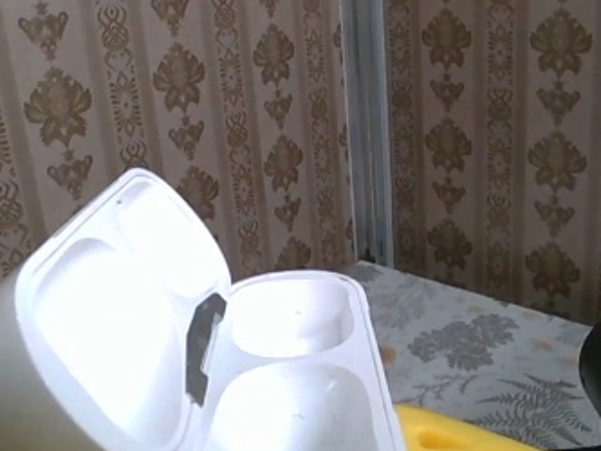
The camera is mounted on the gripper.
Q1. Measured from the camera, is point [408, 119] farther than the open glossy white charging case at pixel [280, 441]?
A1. yes

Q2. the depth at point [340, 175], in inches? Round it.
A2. 38 in

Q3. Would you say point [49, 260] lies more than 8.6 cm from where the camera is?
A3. no

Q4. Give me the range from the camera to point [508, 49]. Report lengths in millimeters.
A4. 795 mm

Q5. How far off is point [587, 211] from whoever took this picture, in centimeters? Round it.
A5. 80 cm

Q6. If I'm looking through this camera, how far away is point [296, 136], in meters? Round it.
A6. 0.88 m

